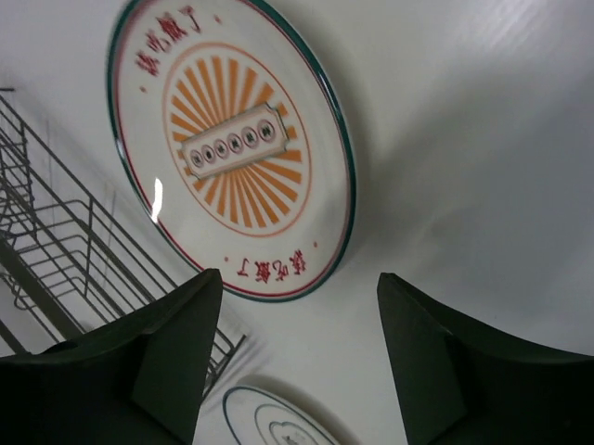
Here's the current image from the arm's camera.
How far from the tips of my gripper is the white plate located at (229, 127), in millimetres? Answer in a sentence.
Right now, the white plate located at (229, 127) is 124 millimetres from the gripper tips.

